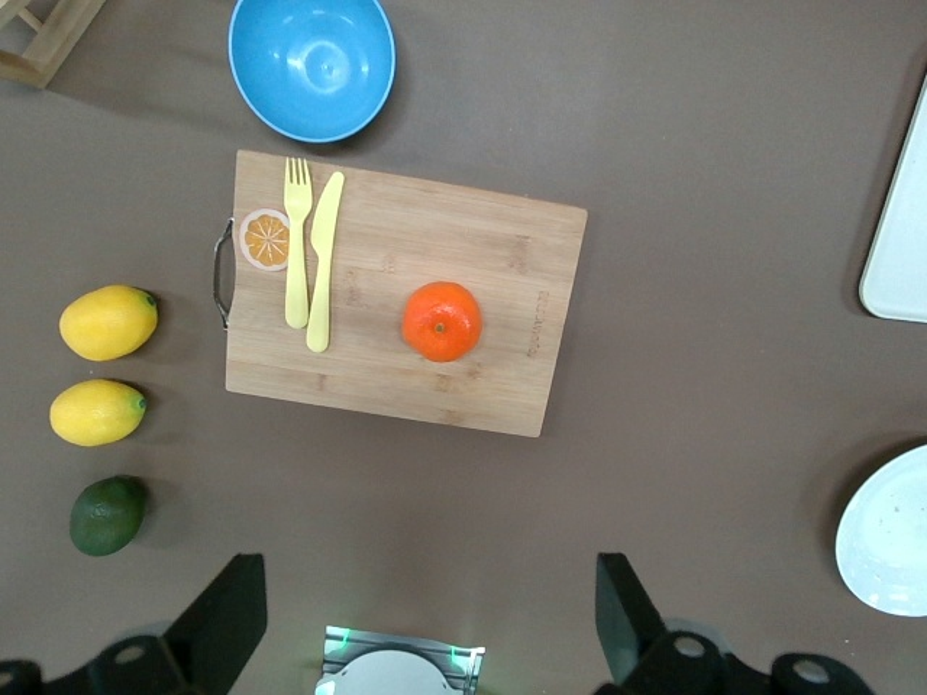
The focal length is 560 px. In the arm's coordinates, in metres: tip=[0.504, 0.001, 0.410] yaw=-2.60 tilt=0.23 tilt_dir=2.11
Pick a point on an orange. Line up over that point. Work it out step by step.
Orange: at (442, 319)
Where the gripper would land: (455, 300)
Offset right in the picture ≈ -0.012 m
Offset up in the picture ≈ -0.015 m
Picture right, in the arm's axes = (cos(yaw), sin(yaw)) = (cos(-2.60), sin(-2.60)) = (-0.857, -0.516)
Picture up, in the arm's axes = (-sin(yaw), cos(yaw)) = (0.516, -0.857)
Move = offset right · picture right + offset up · picture up = -0.012 · (-0.857, -0.516) + (-0.015) · (0.516, -0.857) = (0.003, 0.019) m
Target = tip + move = (0.504, 0.001) + (0.003, 0.019) = (0.507, 0.020) m
Distance to move = √(0.003² + 0.019²) = 0.019 m
Lined up before moving (within 0.02 m)? 0.019 < 0.02, so yes
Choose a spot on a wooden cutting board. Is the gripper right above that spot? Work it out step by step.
Wooden cutting board: at (410, 232)
Where the gripper would land: (455, 300)
Offset right in the picture ≈ -0.042 m
Offset up in the picture ≈ 0.056 m
Picture right, in the arm's axes = (cos(yaw), sin(yaw)) = (cos(-2.60), sin(-2.60)) = (-0.857, -0.516)
Picture up, in the arm's axes = (-sin(yaw), cos(yaw)) = (0.516, -0.857)
Move = offset right · picture right + offset up · picture up = -0.042 · (-0.857, -0.516) + 0.056 · (0.516, -0.857) = (0.065, -0.026) m
Target = tip + move = (0.504, 0.001) + (0.065, -0.026) = (0.569, -0.025) m
Distance to move = √(0.065² + (-0.026)²) = 0.070 m
Lined up (within 0.02 m)? 0.070 ≥ 0.02, so no
